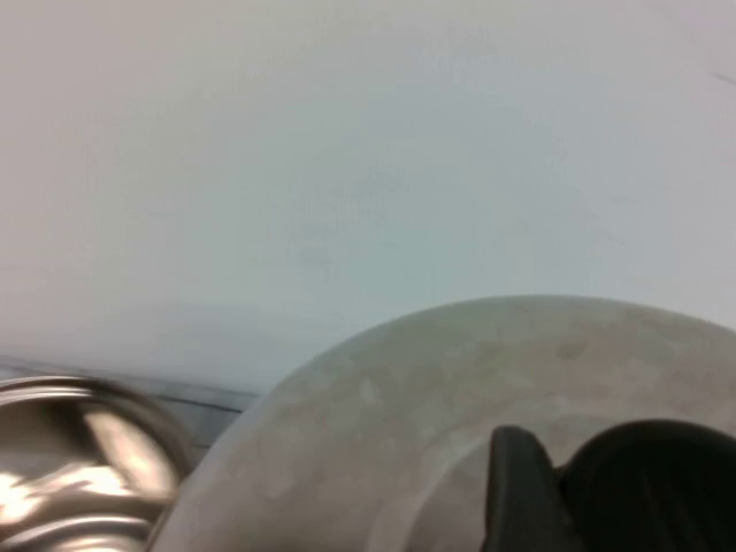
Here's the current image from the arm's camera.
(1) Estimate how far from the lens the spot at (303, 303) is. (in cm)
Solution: about 51.3 cm
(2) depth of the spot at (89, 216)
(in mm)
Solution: about 505 mm
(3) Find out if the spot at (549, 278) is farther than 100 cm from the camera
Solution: nope
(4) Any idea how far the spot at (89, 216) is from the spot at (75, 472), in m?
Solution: about 0.179 m
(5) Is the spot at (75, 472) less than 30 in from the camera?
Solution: yep
